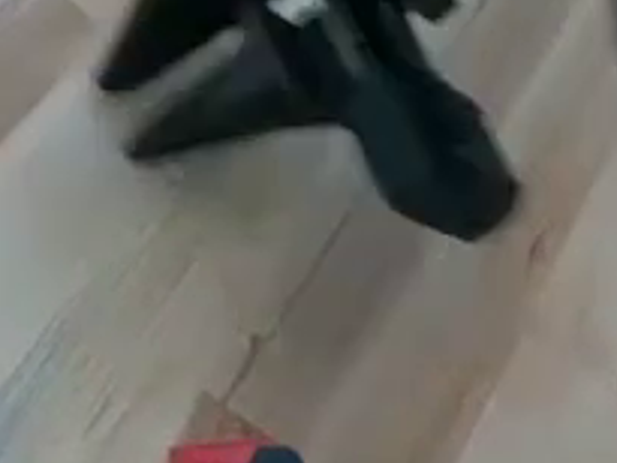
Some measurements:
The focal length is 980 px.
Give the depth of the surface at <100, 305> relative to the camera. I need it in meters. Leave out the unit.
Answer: 0.297
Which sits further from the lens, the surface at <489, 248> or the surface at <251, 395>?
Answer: surface at <489, 248>
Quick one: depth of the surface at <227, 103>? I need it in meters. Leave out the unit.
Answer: 0.283
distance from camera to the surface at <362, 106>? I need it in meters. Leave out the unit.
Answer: 0.237
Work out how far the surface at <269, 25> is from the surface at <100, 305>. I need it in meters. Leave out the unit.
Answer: 0.098
